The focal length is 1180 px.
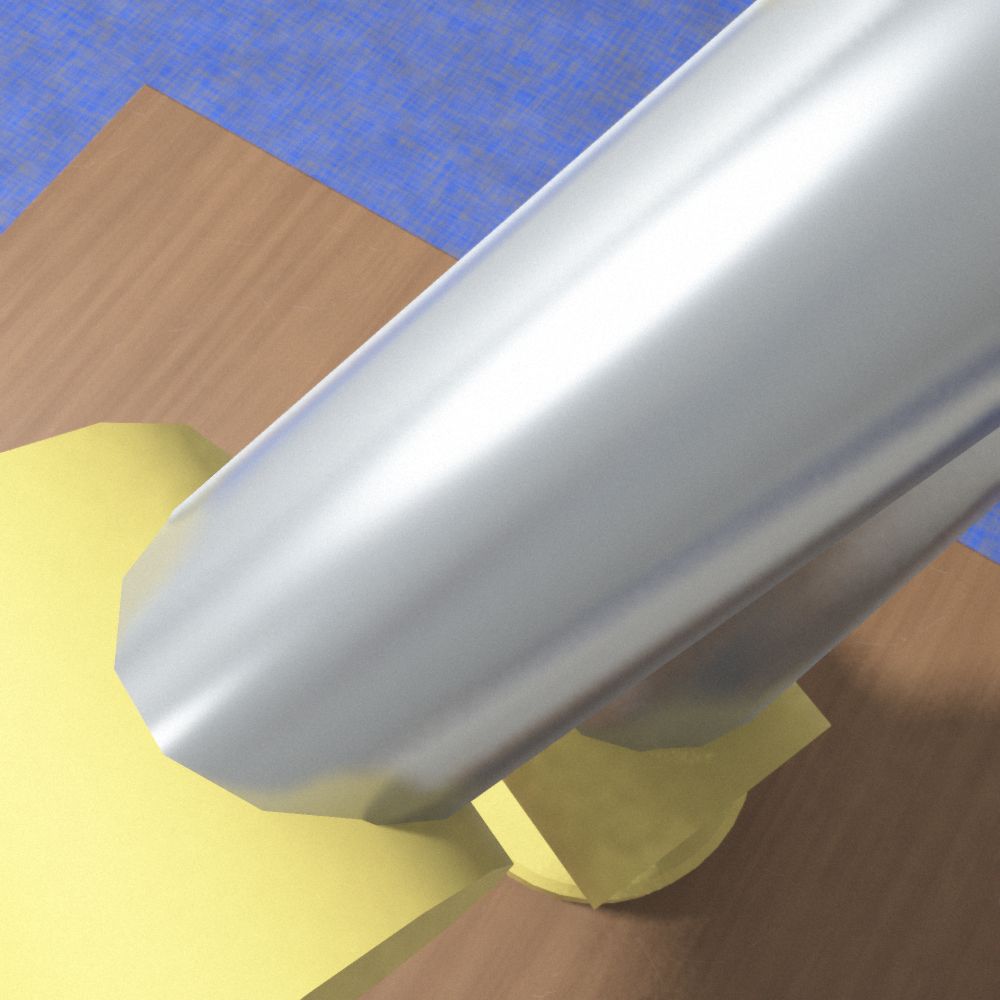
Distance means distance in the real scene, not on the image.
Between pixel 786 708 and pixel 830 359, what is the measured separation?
0.22 m

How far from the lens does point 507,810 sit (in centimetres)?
45.0

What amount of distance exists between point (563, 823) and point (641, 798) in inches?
1.14

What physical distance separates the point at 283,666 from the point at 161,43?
1412 millimetres

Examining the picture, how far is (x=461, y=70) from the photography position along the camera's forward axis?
139.4 cm

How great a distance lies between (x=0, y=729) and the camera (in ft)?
0.59

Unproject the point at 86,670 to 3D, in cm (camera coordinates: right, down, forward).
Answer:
(-6.4, 2.7, 18.5)

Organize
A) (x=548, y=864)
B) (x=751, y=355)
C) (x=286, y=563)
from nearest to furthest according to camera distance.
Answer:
(x=751, y=355) < (x=286, y=563) < (x=548, y=864)

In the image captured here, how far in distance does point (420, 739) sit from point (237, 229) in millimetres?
461

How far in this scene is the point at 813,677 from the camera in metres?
0.50

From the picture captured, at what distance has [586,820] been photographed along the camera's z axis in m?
0.35

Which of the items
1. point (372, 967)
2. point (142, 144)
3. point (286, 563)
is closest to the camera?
point (286, 563)

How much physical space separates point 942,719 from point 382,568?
1.296 feet

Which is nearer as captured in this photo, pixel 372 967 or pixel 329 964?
pixel 329 964

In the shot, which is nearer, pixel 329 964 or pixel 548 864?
pixel 329 964

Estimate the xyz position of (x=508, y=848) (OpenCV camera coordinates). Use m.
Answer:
(0.003, 0.131, 0.445)

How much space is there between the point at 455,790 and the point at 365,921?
0.03 meters

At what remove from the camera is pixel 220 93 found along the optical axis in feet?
4.54

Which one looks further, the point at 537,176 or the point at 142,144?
the point at 537,176

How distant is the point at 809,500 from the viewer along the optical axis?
16.3 centimetres

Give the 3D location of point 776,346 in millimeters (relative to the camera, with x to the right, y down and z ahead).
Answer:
(36, -20, 152)

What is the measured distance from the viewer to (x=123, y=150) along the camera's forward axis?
0.61 m

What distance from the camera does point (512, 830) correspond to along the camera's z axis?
44.7 cm
